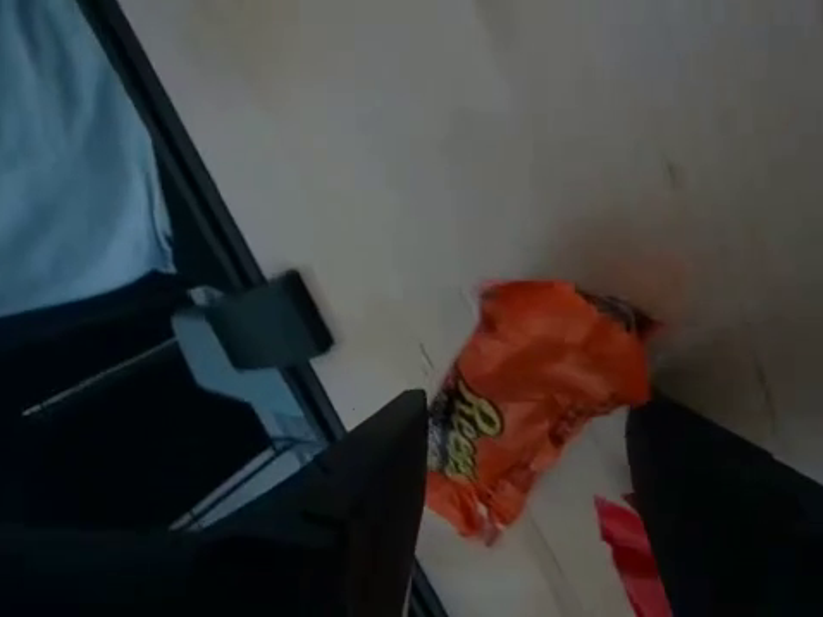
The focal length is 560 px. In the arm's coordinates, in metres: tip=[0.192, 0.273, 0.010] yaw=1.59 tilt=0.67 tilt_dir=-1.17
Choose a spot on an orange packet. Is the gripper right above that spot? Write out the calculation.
Orange packet: pixel (538, 397)
Where the gripper would land: (553, 377)
Error right in the picture ≈ 0.006 m, ignoring height (the point only appears left of the landing spot because of the viewpoint)
Error up in the picture ≈ 0.012 m, ignoring height (the point only appears below the landing spot because of the viewpoint)
Picture right, in the arm's axes = (cos(yaw), sin(yaw)) = (cos(1.59), sin(1.59)) = (-0.019, 1.000)
Picture up, in the arm's axes = (-sin(yaw), cos(yaw)) = (-1.000, -0.019)
Move = error right · picture right + error up · picture up = 0.006 · (-0.019, 1.000) + 0.012 · (-1.000, -0.019) = (-0.012, 0.006) m
Goal = tip + move = (0.192, 0.273) + (-0.012, 0.006) = (0.180, 0.279) m
Distance to move = √((-0.012)² + 0.006²) = 0.013 m
Lined up (within 0.02 m)? 0.013 < 0.02, so yes
